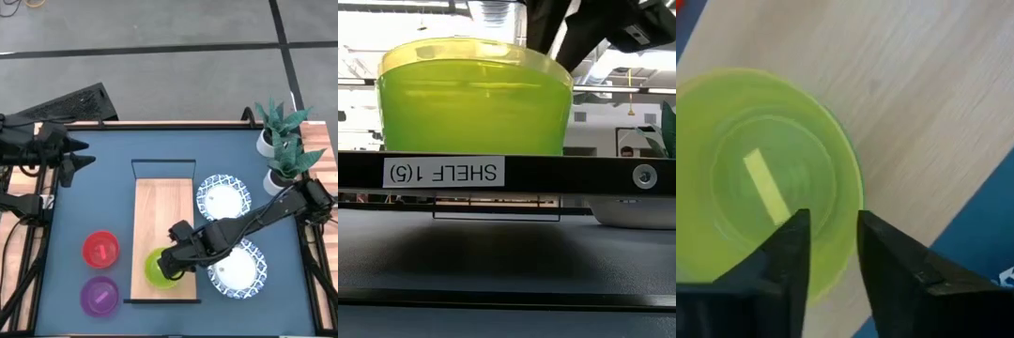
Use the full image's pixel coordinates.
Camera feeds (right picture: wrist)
> Estimate the left/right move needed to align the gripper with the yellow bowl @ (746, 196).
Left: 1.9in
> Along the direction of approach, how far does the yellow bowl @ (746, 196) lie ahead of the tips?
Roughly 2.9in
